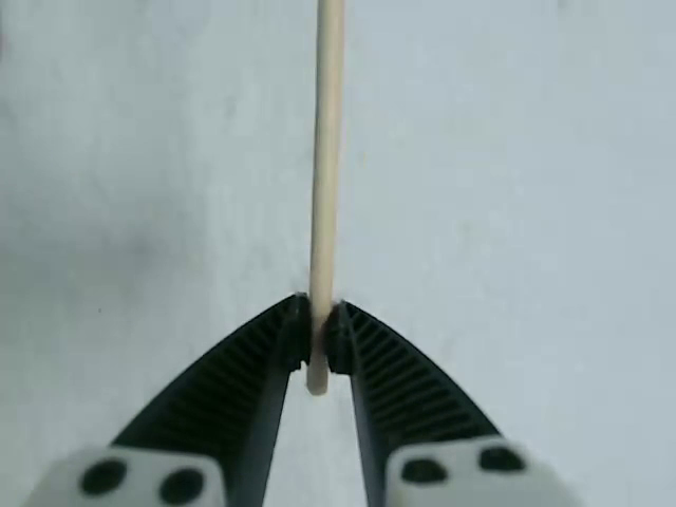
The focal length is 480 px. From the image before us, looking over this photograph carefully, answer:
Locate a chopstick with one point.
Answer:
(329, 160)

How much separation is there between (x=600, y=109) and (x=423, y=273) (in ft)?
0.387

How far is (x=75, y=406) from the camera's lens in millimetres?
199

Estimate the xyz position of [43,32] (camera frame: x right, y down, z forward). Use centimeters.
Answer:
(-11.7, -8.7, 19.5)

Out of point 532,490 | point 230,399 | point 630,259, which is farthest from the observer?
point 630,259

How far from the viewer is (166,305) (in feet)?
0.669

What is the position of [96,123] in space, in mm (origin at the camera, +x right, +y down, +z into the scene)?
(-97, -51, 199)

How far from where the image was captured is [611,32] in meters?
0.233

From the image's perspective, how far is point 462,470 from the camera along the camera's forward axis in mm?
75

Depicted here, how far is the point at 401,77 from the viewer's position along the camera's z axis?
217 millimetres

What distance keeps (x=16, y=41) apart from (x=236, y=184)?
10.4cm

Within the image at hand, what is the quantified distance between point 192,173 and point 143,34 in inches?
2.38

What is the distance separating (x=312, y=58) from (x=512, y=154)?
0.103 m

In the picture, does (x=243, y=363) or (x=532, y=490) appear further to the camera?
(x=243, y=363)

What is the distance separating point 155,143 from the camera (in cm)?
20.2

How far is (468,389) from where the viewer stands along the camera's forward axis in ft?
0.732

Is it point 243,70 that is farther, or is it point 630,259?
point 630,259

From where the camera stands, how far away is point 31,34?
0.637 feet
